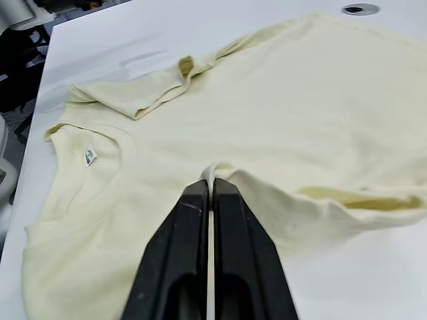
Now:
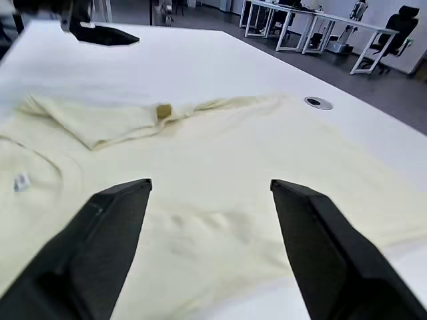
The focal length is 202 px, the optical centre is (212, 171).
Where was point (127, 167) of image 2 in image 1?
[167, 126]
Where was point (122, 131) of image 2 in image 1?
[155, 96]
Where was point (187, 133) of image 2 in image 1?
[215, 82]
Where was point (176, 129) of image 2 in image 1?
[204, 81]
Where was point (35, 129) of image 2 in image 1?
[87, 113]
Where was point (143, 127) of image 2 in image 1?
[172, 89]
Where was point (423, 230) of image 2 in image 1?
out of view
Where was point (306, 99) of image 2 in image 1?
[344, 9]
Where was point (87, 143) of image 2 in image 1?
[129, 115]
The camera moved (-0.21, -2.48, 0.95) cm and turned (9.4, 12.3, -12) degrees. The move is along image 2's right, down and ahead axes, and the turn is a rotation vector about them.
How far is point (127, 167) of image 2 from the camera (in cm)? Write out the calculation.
Same point in image 1: (167, 126)
Lens distortion: small
Without the rotation = (167, 126) rotated by (-9.4, -12.3, 12) degrees = (128, 145)
Disparity in y = 145 - 167 = -22 px
Pixels from centre = 145 - 171 = -26 px
Depth = (focal length · move down - pixels from centre · move ahead) / disparity = (202 · (-2.48) - (-26) · 0.95) / (-22) = (-500.96 - (-24.7)) / (-22) = -476.26 / (-22) = 21.6 cm
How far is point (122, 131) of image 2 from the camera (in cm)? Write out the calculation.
Same point in image 1: (155, 96)
Lens distortion: small
Without the rotation = (155, 96) rotated by (-9.4, -12.3, 12) degrees = (124, 113)
Disparity in y = 113 - 131 = -18 px
Pixels from centre = 113 - 171 = -58 px
Depth = (focal length · move down - pixels from centre · move ahead) / disparity = (202 · (-2.48) - (-58) · 0.95) / (-18) = (-500.96 - (-55.1)) / (-18) = -445.86 / (-18) = 24.8 cm
